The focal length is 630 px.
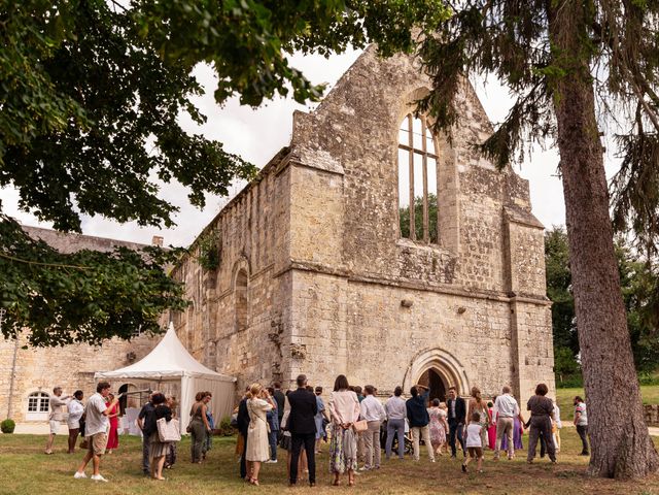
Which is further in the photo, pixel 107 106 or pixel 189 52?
pixel 107 106

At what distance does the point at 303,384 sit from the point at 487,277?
9.78 metres

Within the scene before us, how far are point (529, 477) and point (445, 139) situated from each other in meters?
10.7

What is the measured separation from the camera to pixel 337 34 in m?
8.14

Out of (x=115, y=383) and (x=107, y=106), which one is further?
(x=115, y=383)

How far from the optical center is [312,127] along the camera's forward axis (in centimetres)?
1555

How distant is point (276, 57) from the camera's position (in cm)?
374

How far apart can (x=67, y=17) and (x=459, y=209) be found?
46.0 ft

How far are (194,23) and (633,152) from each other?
28.8ft

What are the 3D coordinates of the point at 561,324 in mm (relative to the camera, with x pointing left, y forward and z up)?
(-13031, 35438, -4305)

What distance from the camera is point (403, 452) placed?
11531 millimetres

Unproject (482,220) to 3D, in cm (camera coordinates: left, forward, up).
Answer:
(-429, 1772, 77)

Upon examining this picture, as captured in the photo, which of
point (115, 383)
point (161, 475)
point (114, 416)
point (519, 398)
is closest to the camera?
point (161, 475)

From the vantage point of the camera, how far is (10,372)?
28.3 metres

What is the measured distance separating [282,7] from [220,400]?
14.4 metres

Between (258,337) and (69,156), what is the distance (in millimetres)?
9231

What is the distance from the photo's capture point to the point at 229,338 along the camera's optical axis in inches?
727

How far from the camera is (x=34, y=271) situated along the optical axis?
6.25 meters

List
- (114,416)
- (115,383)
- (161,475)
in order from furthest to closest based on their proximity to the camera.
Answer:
(115,383)
(114,416)
(161,475)

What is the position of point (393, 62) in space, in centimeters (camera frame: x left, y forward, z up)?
(-175, 1717, 503)

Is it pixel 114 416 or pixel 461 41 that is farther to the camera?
pixel 114 416

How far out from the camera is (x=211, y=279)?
66.9ft

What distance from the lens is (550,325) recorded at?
17.7 metres
